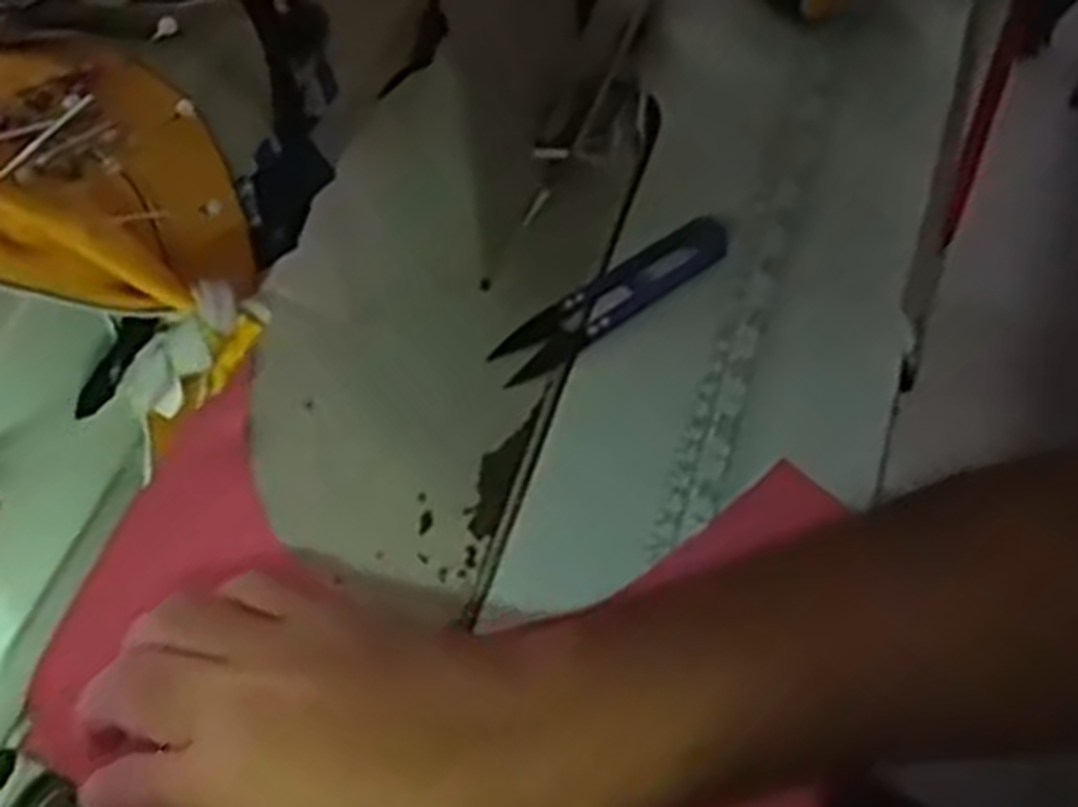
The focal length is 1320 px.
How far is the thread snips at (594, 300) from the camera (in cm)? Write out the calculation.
Opposite edges: (507, 382), (729, 235)
Actual size: about 10.0 cm
Size in the image = sqrt((729 - 507)^2 + (382 - 235)^2) = 266 px
Depth = focal length * actual size / size in the image = 1320 * 10.0 / 266 = 49.6 cm
